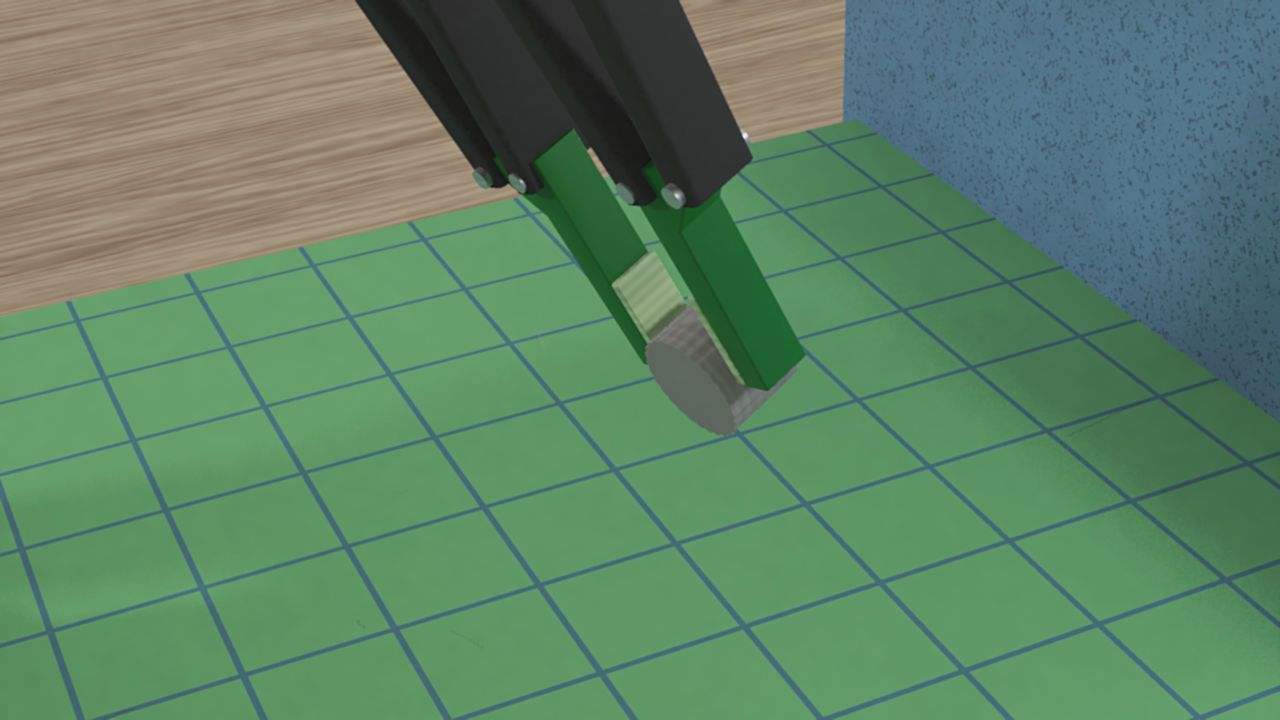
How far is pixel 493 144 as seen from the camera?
0.40 m

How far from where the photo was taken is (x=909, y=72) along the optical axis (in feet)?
2.73

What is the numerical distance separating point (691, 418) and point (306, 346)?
0.34 metres

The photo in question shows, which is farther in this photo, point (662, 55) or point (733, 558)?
point (733, 558)

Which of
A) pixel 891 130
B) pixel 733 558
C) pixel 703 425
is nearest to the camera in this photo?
pixel 703 425

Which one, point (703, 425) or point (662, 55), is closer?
point (662, 55)

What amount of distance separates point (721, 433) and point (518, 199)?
43.3 cm

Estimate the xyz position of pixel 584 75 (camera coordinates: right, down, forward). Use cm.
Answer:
(-1.0, -5.0, 35.6)

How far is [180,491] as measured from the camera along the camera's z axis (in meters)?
0.65

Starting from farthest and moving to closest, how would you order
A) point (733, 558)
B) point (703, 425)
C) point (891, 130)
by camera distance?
point (891, 130)
point (733, 558)
point (703, 425)

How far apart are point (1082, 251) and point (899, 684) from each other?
0.806 feet

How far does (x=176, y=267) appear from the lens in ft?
8.27

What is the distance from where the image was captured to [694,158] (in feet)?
1.15

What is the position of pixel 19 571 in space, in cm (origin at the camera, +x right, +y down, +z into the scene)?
(-18.9, 6.4, 62.0)

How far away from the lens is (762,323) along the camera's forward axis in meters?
0.38

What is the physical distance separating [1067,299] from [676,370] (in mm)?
374

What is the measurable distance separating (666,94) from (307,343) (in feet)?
1.35

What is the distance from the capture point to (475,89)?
0.39m

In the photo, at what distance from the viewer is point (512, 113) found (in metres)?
0.39

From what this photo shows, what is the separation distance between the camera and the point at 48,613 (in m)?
0.60

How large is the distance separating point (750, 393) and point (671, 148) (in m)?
0.07

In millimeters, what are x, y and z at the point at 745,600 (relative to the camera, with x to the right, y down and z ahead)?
(31, 71, 597)

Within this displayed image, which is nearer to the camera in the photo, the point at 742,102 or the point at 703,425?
the point at 703,425
